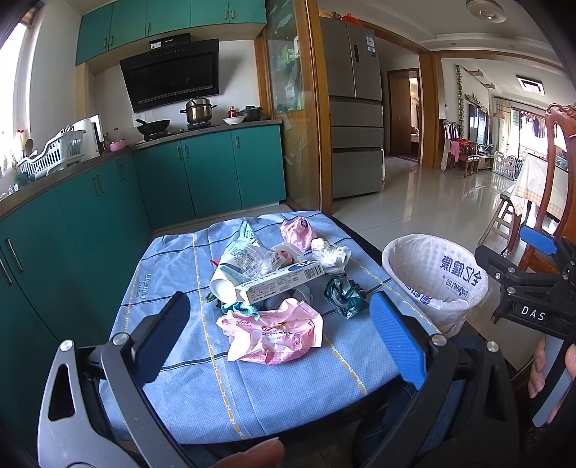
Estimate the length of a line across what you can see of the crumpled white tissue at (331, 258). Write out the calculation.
Physical span ≈ 7.4 cm
Opposite edges: (311, 251), (347, 264)
Span in the image = √((347 - 311)² + (264 - 251)²) = 38 px
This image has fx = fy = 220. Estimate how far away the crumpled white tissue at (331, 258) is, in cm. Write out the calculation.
Depth = focal length × physical span / span in the image = 220 × 7.4 / 38 = 42.8 cm
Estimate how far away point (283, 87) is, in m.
1.566
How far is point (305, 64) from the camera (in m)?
1.135
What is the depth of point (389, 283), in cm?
37.1
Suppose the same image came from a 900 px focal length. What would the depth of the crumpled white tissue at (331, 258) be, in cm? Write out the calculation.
Depth = focal length × physical span / span in the image = 900 × 7.4 / 38 = 175.3 cm
